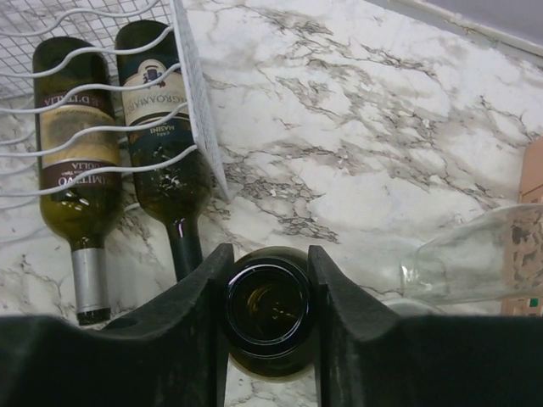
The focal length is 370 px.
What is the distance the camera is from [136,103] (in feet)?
1.190

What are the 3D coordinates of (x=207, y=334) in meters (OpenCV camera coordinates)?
(-0.017, 0.034, 0.097)

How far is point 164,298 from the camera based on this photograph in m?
0.093

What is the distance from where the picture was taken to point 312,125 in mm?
442

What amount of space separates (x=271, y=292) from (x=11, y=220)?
0.418 meters

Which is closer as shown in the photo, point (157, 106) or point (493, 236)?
point (493, 236)

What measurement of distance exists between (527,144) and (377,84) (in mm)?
194

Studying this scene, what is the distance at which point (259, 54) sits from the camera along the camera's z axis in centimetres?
47.4

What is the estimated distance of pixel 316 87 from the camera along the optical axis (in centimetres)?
45.8

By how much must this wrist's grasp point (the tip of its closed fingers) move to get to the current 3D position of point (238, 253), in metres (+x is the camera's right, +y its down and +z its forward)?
(-0.036, 0.035, 0.249)

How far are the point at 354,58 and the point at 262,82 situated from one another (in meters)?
0.123

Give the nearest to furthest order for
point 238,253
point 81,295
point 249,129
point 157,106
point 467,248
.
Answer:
point 467,248 → point 81,295 → point 157,106 → point 238,253 → point 249,129

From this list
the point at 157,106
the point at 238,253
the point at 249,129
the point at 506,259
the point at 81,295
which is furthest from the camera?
the point at 249,129

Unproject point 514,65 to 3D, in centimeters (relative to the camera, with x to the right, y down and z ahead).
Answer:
(31.6, -17.9, 46.1)

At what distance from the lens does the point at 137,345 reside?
53 mm

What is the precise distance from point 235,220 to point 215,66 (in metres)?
0.205

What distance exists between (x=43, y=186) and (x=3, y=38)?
28.3 centimetres

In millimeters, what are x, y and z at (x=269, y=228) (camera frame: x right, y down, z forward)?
(-2, 27, 406)

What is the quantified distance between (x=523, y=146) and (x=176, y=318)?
0.484 m

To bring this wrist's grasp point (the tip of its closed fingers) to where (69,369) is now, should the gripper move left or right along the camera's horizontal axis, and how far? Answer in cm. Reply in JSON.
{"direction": "left", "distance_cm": 2.5}

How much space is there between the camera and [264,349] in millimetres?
106

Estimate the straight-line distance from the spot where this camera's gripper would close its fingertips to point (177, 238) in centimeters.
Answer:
21.9

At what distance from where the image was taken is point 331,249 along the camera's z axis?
0.397 m

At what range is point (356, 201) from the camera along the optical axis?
41.2cm

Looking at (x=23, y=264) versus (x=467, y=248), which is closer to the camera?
(x=467, y=248)

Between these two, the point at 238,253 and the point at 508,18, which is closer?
the point at 238,253

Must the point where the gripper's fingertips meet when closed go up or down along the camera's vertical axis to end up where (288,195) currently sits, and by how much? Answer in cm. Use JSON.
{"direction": "up", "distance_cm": 2.9}
